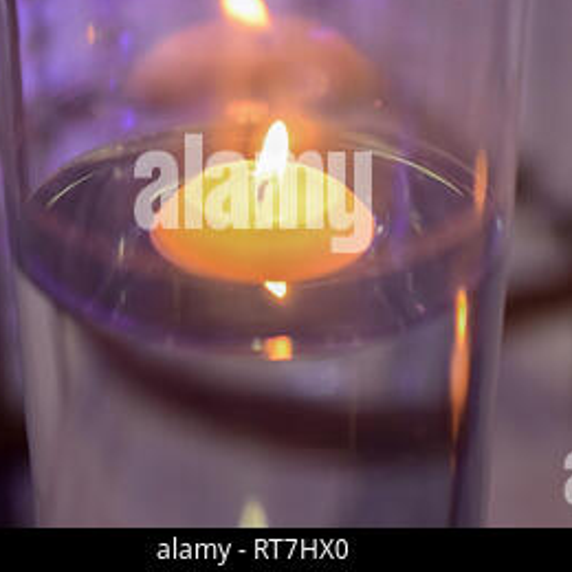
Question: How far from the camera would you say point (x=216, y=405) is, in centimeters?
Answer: 34.8 centimeters

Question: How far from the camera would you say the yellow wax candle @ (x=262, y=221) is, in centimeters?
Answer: 34.5 centimeters

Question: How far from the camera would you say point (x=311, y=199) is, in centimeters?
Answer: 35.2 centimeters

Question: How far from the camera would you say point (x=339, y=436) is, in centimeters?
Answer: 33.2 centimeters

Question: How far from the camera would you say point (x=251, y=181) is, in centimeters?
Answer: 35.2 centimeters

